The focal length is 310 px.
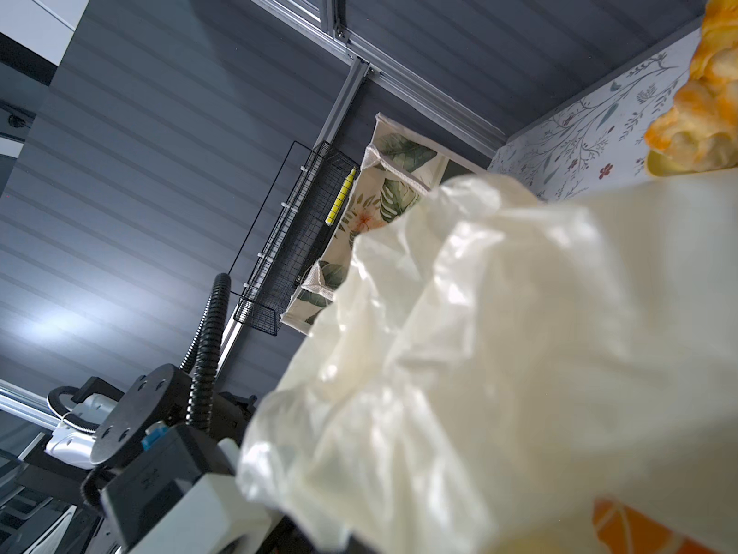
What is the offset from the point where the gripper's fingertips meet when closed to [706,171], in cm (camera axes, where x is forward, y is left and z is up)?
(11.5, -23.9, 11.9)

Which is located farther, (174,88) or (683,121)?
(174,88)

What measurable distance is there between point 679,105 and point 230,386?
884 mm

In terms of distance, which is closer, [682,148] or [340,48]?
[682,148]

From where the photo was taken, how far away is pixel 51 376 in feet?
2.483

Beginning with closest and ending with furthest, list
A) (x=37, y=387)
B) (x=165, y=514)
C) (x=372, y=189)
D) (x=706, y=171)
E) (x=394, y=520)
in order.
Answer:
1. (x=394, y=520)
2. (x=165, y=514)
3. (x=706, y=171)
4. (x=372, y=189)
5. (x=37, y=387)

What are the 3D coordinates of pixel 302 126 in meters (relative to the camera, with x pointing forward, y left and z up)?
(0.730, 0.155, 0.331)

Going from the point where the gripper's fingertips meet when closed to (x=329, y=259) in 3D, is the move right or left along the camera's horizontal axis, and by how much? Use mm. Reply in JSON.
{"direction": "left", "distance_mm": 50}

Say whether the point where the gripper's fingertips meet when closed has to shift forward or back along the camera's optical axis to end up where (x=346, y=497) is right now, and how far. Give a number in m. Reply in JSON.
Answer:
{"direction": "back", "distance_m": 0.019}

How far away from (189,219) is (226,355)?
31.2cm

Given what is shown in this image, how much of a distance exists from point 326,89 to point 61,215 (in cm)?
65.3

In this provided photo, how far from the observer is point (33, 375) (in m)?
0.753

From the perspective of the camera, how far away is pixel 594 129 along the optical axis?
15.07 inches

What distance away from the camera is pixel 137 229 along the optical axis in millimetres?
733

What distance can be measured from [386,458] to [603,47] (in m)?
0.582

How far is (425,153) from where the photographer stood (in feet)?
1.342

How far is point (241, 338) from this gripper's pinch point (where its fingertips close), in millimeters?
749

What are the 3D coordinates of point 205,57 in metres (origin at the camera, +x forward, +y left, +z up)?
(0.703, 0.367, 0.463)

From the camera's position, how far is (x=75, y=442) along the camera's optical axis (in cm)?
31.1

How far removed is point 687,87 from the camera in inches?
8.44

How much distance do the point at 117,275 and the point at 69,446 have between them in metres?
0.542

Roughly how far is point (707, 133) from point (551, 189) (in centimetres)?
22.1

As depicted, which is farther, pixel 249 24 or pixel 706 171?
pixel 249 24

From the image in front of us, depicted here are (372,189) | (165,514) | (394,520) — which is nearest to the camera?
(394,520)

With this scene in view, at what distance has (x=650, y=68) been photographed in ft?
1.097

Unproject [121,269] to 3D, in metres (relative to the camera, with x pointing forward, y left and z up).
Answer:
(0.740, 0.570, 0.016)

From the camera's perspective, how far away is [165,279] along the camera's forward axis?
748 millimetres
